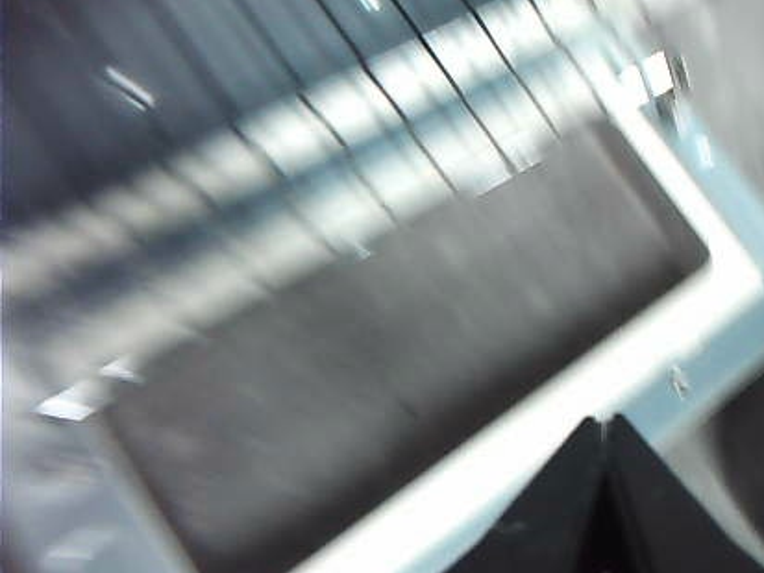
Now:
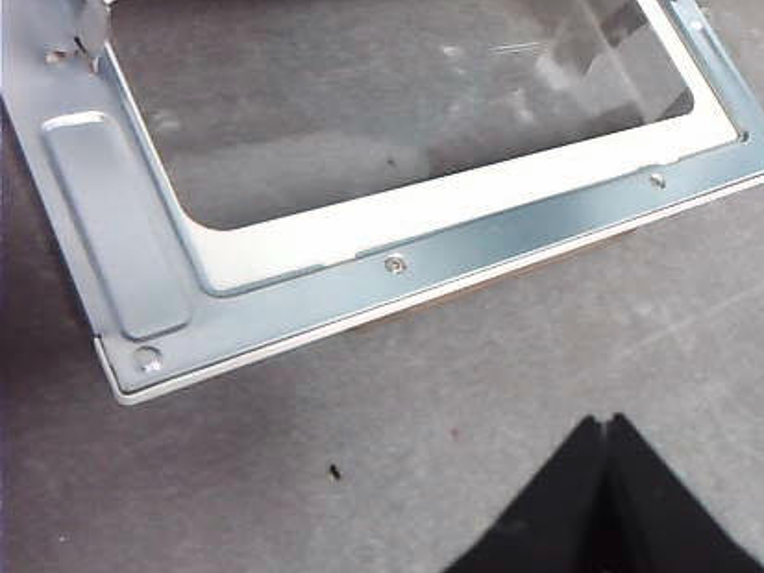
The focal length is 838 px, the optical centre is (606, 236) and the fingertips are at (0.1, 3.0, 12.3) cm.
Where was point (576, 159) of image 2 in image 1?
[591, 372]
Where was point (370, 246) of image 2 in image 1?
out of view
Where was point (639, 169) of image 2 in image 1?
[658, 366]
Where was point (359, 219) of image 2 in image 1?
[377, 543]
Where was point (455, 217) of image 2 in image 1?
[472, 503]
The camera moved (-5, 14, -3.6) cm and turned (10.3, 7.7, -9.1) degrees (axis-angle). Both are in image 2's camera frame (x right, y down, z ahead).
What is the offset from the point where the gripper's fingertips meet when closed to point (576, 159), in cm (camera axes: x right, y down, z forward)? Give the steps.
Match in image 1: (591, 372)
Lens distortion: small
Without the rotation = (591, 372) rotated by (-10.3, -7.7, 9.1) degrees = (439, 522)
Disparity in y = 522 − 159 = 363 px
Pixels from centre = 522 − 236 = 286 px
Depth = (focal length × move down − pixels from centre × move ahead) / disparity = (838 × 14 − 286 × (-3.6)) / 363 = (11732 − (-1029.6)) / 363 = 12761.6 / 363 = 35.2 cm
Right of the camera = (x − centre x) × depth / focal length = (576 − 606) × 35.2 / 838 = -1.3 cm
Down from the camera = (y − centre y) × depth / focal length = (159 − 236) × 35.2 / 838 = -3.2 cm
Offset = (right, down, depth) − fingertips = (-1.3, -3.2, 35.2) − (0.1, 3.0, 12.3) = (-1.4, -6.2, 22.9) cm
Between the fingers? no
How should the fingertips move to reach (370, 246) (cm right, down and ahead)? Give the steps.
Match in image 1: out of view, so can't triangulate
Depth ≈ 27.9 cm
Right of the camera = (x − centre x) × depth / focal length = (370 − 606) × 27.9 / 838 = -7.9 cm
Down from the camera = (y − centre y) × depth / focal length = (246 − 236) × 27.9 / 838 = 0.3 cm
Offset = (right, down, depth) − fingertips = (-7.9, 0.3, 27.9) − (0.1, 3.0, 12.3) = (-8.0, -2.7, 15.6) cm
Between the fingers? no
